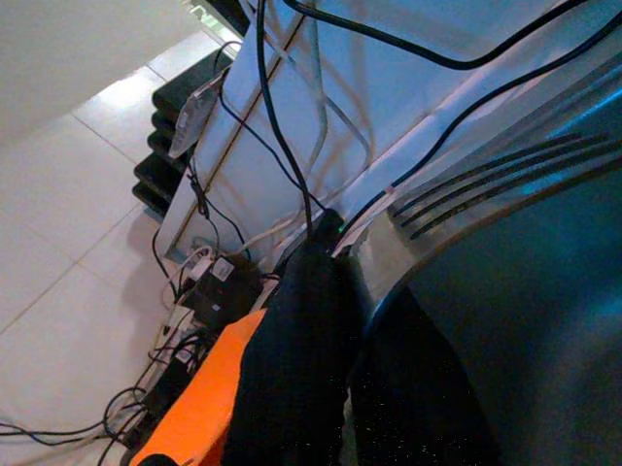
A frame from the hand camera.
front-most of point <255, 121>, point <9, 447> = point <255, 121>
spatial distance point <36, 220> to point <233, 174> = 51.3 cm
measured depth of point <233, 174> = 58.4 cm
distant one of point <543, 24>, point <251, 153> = point <251, 153>
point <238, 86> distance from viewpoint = 44.9 cm
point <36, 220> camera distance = 80.7 cm
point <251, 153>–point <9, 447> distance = 64.6 cm
